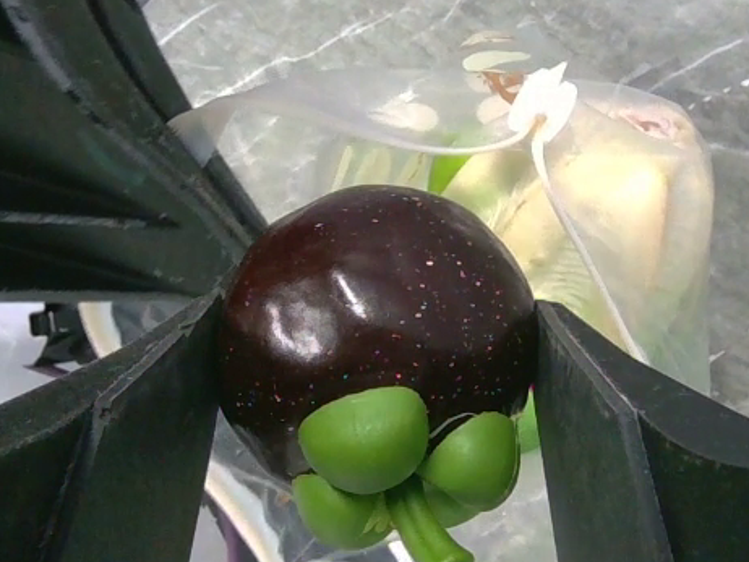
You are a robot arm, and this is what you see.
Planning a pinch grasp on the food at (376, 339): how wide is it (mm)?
56

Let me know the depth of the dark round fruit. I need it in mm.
116

